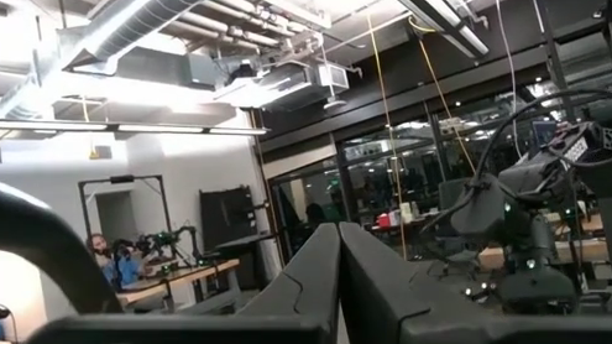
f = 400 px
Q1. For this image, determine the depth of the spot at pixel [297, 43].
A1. 462.7 cm

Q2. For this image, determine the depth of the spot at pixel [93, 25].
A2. 292.9 cm

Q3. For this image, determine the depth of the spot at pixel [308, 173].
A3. 571.0 cm

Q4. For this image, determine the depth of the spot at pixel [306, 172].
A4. 572.5 cm

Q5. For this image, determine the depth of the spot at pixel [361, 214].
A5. 532.8 cm

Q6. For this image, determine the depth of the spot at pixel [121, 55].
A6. 361.9 cm

